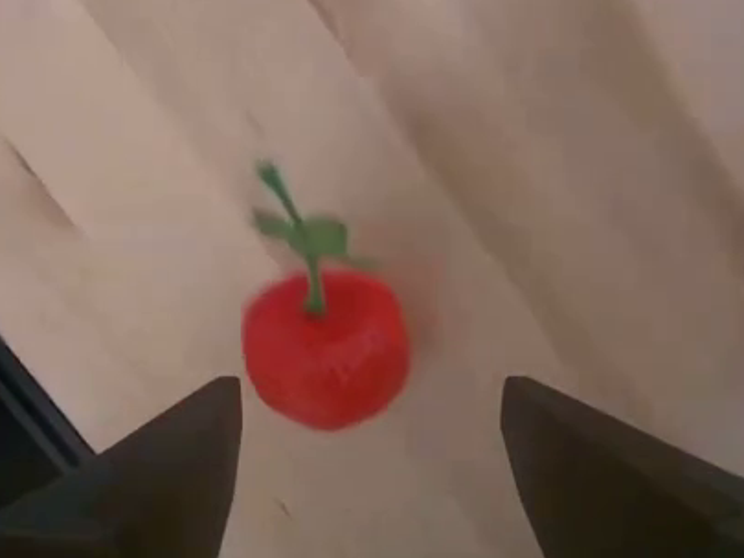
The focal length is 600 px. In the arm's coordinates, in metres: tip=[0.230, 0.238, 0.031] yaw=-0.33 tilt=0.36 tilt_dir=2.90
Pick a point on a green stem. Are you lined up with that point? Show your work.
Green stem: at (315, 287)
Spot straight below the gripper: (437, 290)
Gap right in the image: about -0.023 m
Gap up in the image: about 0.009 m
Image right, in the arm's axes = (cos(yaw), sin(yaw)) = (cos(-0.33), sin(-0.33)) = (0.946, -0.324)
Image up, in the arm's axes = (-sin(yaw), cos(yaw)) = (0.324, 0.946)
Move = gap right * image right + gap up * image up = -0.023 * (0.946, -0.324) + 0.009 * (0.324, 0.946) = (-0.019, 0.016) m
Goal = tip + move = (0.230, 0.238) + (-0.019, 0.016) = (0.211, 0.254) m
Distance to move = sqrt((-0.019)^2 + 0.016^2) = 0.025 m
Lined up (within 0.02 m)? 0.025 >= 0.02, so no
